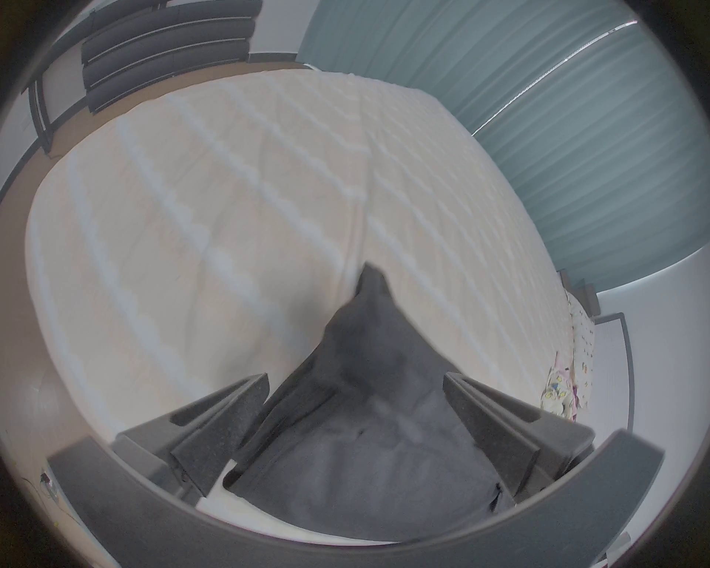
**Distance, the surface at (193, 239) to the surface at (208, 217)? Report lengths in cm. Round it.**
2 centimeters.

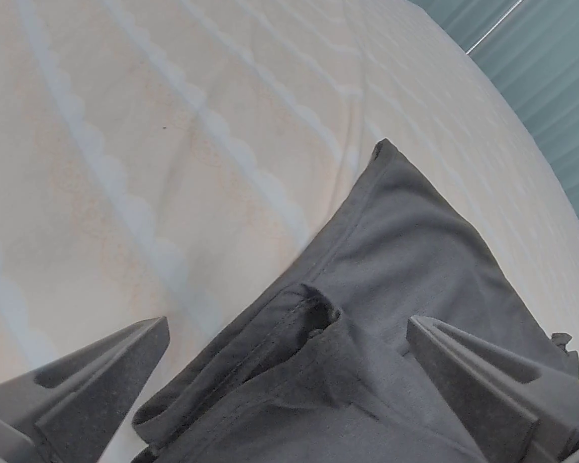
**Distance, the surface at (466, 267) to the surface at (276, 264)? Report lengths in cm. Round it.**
19 centimeters.

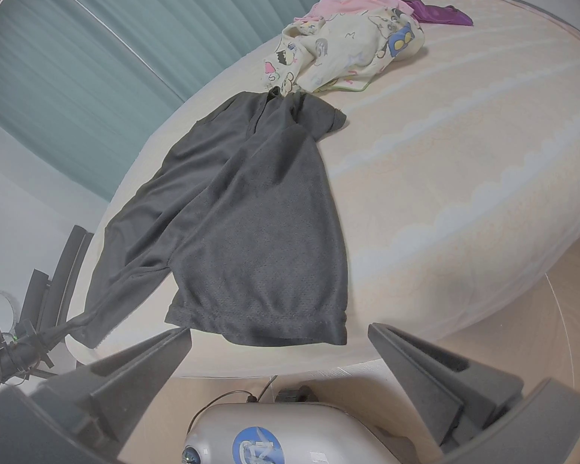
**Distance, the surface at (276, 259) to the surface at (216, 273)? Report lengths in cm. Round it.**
5 centimeters.

